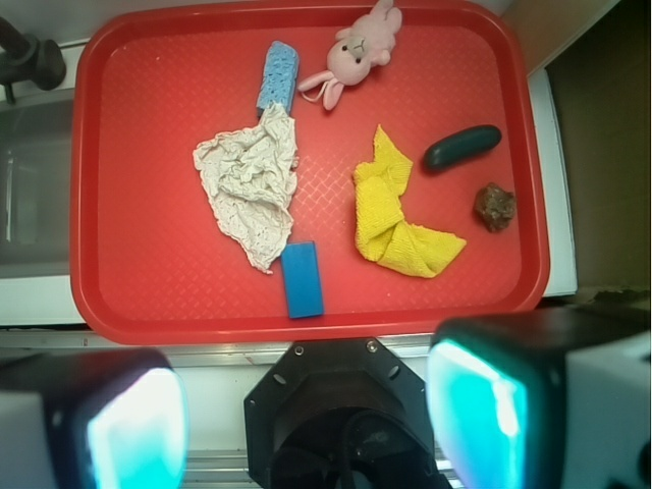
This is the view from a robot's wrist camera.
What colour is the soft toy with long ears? Pink
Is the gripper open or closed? Open
What depth would a depth sensor at the camera report for the yellow cloth at (397, 219)? No need to be exact. ~11in
Compute the norm of the vector from the rock at (495, 207) to the yellow cloth at (397, 219). No need to be exact. ~3in
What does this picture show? A robot gripper's view from above of a red tray holding a pink bunny toy, two blue blocks, a crumpled white cloth, a yellow cloth, a dark green cucumber-shaped object and a brown rock-like lump.
